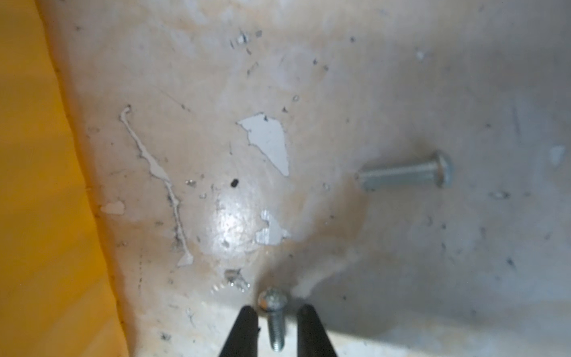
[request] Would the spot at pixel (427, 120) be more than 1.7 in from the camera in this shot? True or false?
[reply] True.
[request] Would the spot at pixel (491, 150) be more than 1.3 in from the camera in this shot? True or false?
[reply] True.
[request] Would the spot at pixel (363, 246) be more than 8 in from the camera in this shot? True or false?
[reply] False.
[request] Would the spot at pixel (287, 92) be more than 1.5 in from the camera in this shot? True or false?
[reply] True.
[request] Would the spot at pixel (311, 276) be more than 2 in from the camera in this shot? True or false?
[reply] True.
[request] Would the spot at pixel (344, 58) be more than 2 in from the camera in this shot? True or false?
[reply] True.
